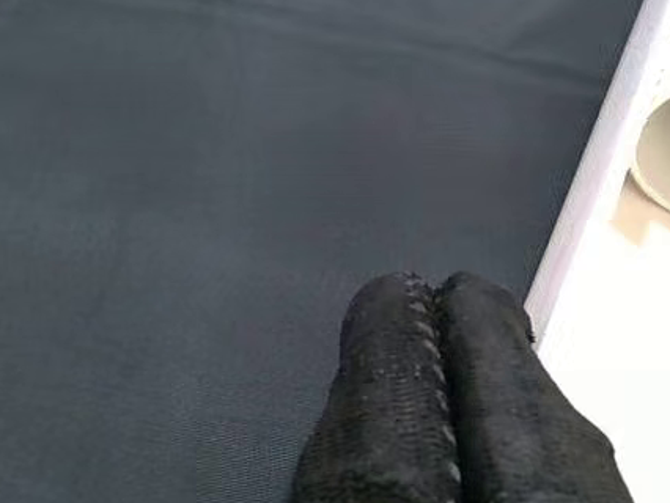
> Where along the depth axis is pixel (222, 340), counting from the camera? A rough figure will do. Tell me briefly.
The depth of pixel (222, 340) is 31 cm.
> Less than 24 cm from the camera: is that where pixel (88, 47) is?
No
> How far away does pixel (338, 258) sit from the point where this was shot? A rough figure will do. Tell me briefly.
Along the camera's viewing axis, pixel (338, 258) is 33 cm out.
